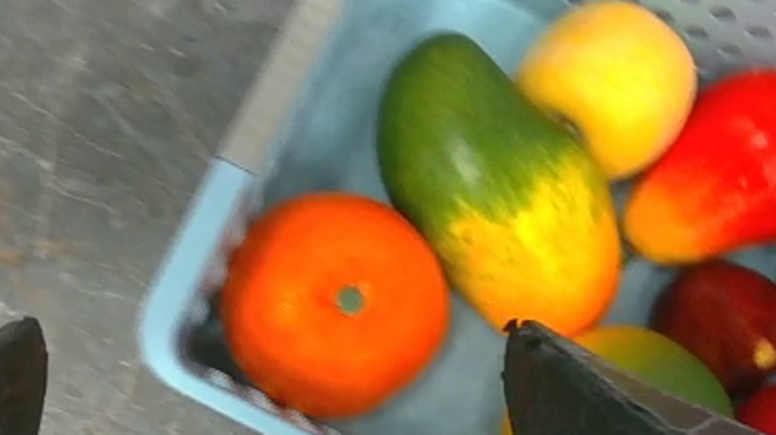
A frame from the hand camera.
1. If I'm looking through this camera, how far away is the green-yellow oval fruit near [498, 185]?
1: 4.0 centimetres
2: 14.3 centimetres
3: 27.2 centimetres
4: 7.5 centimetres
3
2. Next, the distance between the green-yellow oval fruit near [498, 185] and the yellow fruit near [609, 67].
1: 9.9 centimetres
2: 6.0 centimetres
2
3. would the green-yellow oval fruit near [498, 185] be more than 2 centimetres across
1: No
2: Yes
2
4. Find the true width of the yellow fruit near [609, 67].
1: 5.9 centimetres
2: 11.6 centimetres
1
